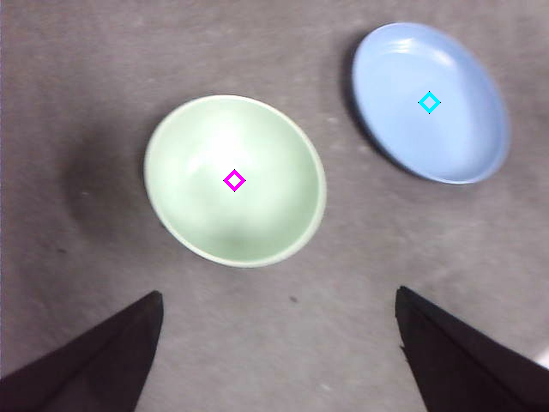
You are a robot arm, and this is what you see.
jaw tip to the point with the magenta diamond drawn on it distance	23.6 cm
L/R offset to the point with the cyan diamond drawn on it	17.3 cm to the right
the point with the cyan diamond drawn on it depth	45.9 cm
